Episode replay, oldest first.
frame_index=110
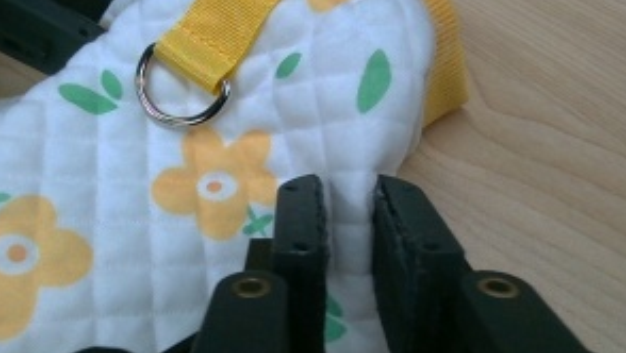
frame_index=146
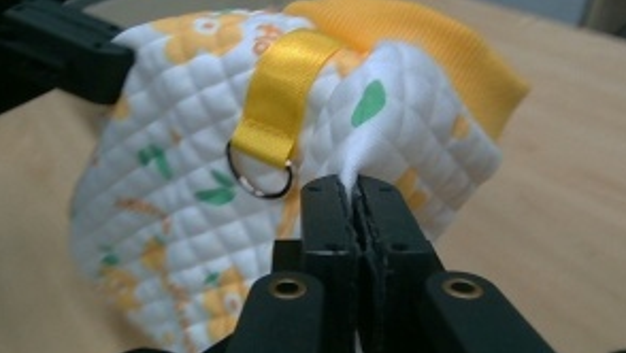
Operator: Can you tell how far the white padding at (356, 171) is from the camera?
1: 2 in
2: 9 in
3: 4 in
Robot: 3
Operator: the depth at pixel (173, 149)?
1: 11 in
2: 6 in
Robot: 2
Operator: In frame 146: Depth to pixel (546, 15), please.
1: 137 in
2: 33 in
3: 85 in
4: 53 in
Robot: 4
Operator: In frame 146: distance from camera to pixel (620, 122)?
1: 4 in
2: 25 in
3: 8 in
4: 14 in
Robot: 4
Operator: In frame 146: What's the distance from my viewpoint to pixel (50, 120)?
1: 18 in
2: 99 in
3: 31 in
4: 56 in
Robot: 1
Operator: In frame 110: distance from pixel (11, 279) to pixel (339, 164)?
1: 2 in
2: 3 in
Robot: 2
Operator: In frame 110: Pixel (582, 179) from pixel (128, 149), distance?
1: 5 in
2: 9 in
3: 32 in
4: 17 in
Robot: 1
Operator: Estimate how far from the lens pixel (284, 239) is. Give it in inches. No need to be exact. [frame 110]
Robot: 3 in.
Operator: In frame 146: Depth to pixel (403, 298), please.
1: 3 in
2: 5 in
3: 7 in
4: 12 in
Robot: 1
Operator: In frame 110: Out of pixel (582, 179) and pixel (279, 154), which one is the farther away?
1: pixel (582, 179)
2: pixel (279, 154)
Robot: 1
